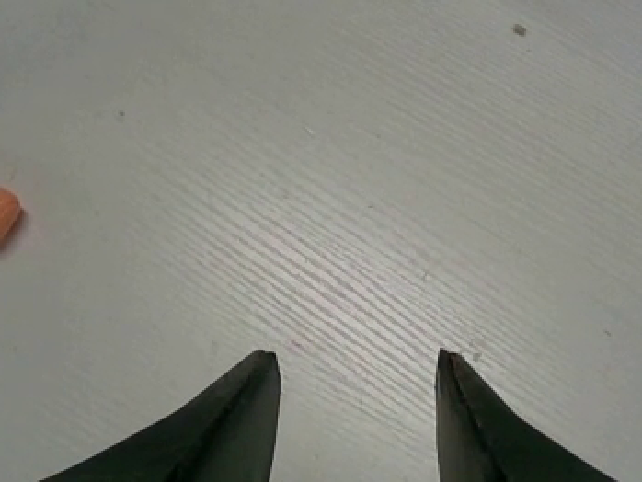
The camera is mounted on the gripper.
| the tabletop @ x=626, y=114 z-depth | 32.7 cm |
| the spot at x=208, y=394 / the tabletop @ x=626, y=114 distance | 27.7 cm |
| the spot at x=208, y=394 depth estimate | 11.7 cm |
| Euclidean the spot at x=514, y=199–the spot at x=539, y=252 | 2.7 cm |
